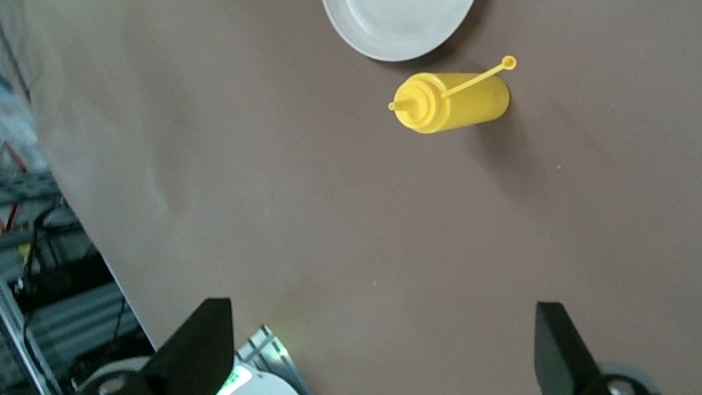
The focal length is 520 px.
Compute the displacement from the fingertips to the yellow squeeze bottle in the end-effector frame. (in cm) Right 2.1 cm, then up 5.0 cm, then forward 22.9 cm.
